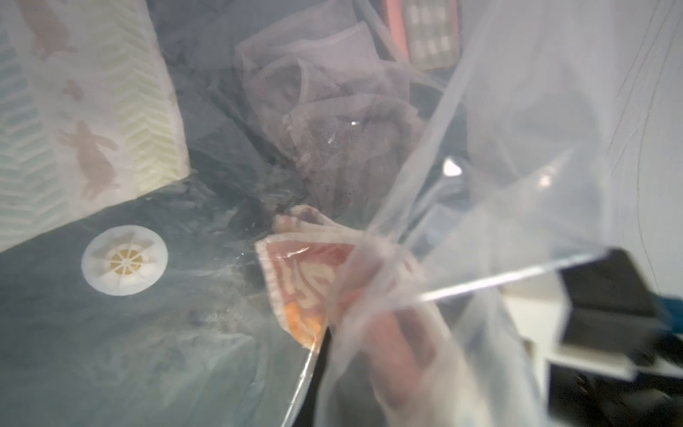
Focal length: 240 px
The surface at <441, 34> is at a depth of 450 mm.
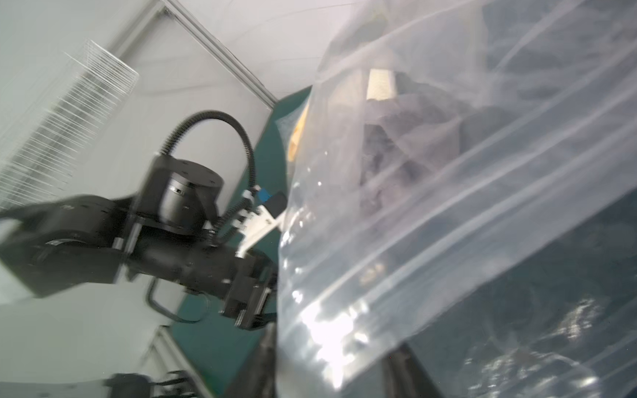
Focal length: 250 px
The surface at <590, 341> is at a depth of 187 mm.
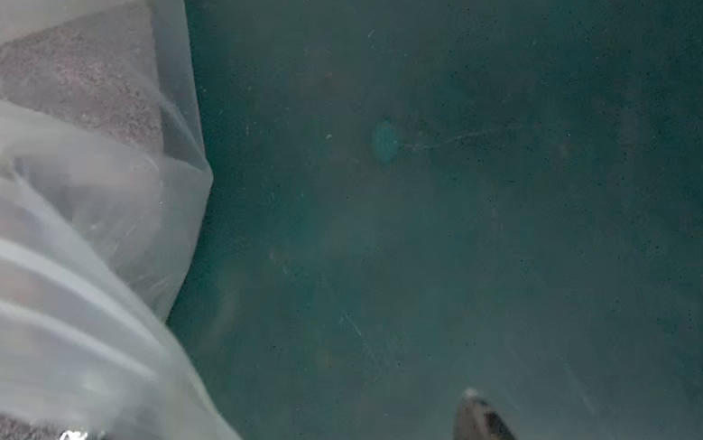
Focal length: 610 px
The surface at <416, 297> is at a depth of 234 mm.
